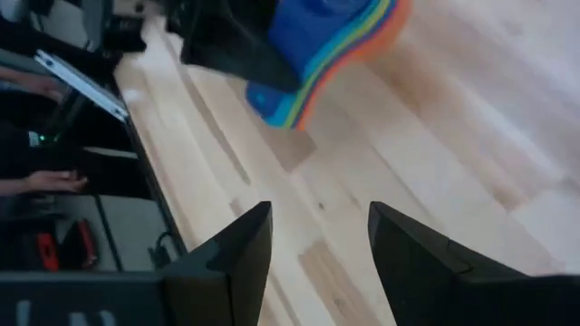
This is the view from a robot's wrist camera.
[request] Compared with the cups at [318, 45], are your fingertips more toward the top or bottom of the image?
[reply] Bottom.
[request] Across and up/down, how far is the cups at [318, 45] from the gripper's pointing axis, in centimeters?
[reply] Right by 0.4 cm; up by 6.2 cm.
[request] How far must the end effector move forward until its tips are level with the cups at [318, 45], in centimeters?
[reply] Around 10.0 cm.
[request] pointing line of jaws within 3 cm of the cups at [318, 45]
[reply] No.
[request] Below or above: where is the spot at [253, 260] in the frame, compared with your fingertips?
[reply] Below.
